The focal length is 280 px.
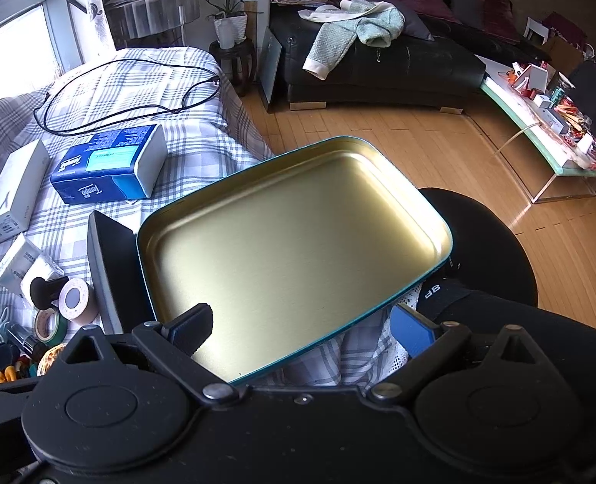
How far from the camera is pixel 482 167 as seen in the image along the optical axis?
39.91 inches

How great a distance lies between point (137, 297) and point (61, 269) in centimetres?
16.0

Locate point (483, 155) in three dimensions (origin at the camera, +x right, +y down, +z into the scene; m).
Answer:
(0.835, -0.389, 1.061)

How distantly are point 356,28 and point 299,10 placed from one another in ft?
1.035

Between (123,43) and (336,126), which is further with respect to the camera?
(336,126)

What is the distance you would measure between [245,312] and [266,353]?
0.044 m

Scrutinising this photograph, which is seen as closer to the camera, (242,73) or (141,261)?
(141,261)

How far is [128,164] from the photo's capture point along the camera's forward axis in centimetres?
28.3

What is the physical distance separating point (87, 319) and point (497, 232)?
2.164ft

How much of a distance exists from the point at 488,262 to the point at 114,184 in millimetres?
587

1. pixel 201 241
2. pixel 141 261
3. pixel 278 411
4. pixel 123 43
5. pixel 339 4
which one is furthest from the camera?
pixel 339 4

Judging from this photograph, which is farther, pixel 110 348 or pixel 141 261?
pixel 141 261

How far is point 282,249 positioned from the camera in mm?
299

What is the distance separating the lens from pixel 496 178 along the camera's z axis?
99.0cm

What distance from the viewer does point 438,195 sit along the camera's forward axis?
0.503 meters

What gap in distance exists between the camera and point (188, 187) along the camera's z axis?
340 millimetres

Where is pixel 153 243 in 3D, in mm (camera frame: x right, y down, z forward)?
(-161, 2, 292)

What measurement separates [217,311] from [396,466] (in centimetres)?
24.4

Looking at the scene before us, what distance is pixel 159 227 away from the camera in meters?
0.298

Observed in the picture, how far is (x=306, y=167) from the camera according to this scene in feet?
1.154

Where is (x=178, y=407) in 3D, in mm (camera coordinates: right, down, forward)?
(-25, 34, 49)

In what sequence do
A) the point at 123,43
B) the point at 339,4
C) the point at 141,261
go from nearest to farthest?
the point at 141,261 < the point at 123,43 < the point at 339,4

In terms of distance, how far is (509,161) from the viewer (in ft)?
3.425
